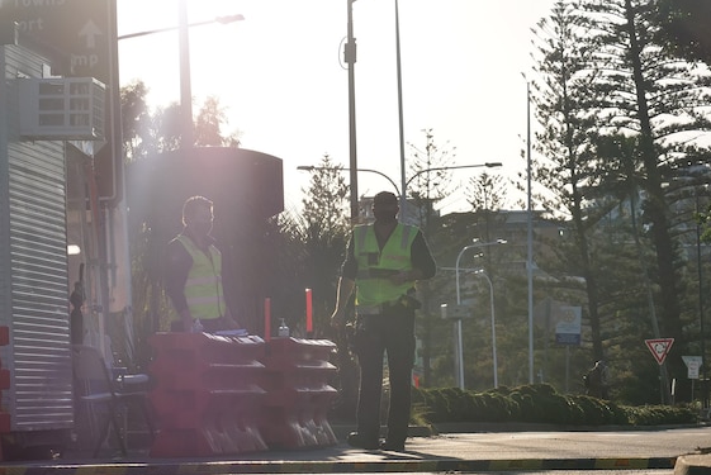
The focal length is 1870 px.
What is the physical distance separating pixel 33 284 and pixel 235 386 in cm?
241

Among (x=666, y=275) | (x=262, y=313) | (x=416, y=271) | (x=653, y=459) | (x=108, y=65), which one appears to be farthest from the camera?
(x=666, y=275)

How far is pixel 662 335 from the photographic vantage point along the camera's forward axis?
7219 cm

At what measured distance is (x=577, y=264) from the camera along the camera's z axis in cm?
7872

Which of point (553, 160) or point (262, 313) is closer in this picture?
point (262, 313)

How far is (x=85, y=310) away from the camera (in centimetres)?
1925

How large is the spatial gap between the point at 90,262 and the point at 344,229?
18821mm

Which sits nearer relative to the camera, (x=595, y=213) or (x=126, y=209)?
(x=126, y=209)

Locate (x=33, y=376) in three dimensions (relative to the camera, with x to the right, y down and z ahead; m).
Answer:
(-2.77, 1.20, 16.02)

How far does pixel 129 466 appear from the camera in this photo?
1216cm

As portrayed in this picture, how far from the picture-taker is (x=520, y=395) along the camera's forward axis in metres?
32.3

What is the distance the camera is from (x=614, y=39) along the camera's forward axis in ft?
218

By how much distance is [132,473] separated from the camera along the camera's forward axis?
12.2 metres

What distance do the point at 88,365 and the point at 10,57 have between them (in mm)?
2920

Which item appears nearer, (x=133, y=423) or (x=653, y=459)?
(x=653, y=459)

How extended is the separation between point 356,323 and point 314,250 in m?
23.0

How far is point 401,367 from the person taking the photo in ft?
48.1

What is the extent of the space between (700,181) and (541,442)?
4879cm

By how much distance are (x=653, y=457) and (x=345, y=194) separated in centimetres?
5741

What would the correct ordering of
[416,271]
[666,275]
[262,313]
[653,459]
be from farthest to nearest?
[666,275], [262,313], [416,271], [653,459]

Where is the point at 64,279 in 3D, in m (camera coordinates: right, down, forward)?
(-2.74, 0.39, 17.51)

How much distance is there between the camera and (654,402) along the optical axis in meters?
73.5

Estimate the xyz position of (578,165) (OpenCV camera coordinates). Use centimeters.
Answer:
(870, -282, 7347)
